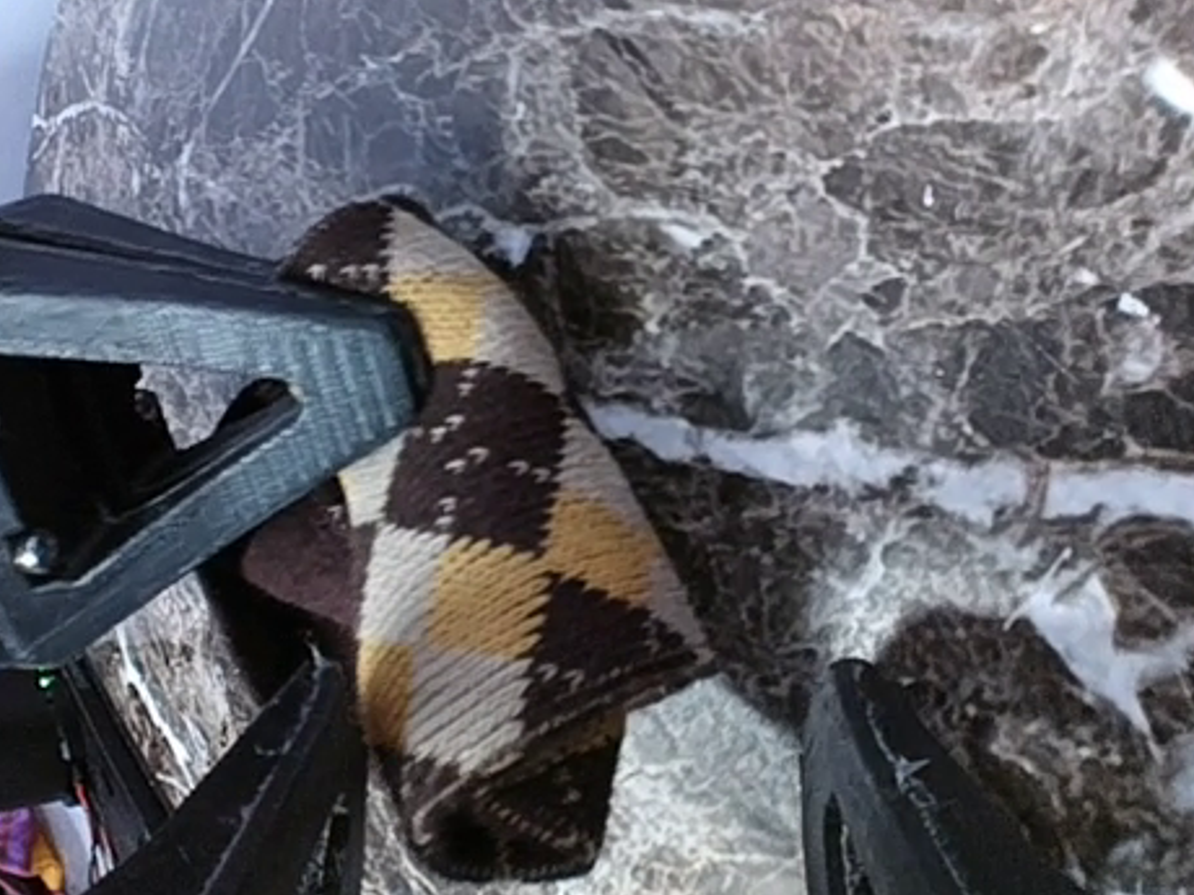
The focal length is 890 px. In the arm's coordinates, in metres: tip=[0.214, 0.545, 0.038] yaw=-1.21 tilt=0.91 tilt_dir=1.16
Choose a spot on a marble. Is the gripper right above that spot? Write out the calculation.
Marble: pixel (925, 84)
Where the gripper would land: (583, 775)
Gap right in the image ≈ 0.037 m
Gap up in the image ≈ 0.078 m
Image right, in the arm's axes = (cos(yaw), sin(yaw)) = (cos(-1.21), sin(-1.21)) = (0.353, -0.936)
Image up, in the arm's axes = (-sin(yaw), cos(yaw)) = (0.936, 0.353)
Move = gap right * image right + gap up * image up = 0.037 * (0.353, -0.936) + 0.078 * (0.936, 0.353) = (0.086, -0.007) m
New position = tip + move = (0.214, 0.545) + (0.086, -0.007) = (0.300, 0.538) m
Length of the move = sqrt(0.086^2 + (-0.007)^2) = 0.086 m
Lined up (within 0.02 m)? 0.086 >= 0.02, so no
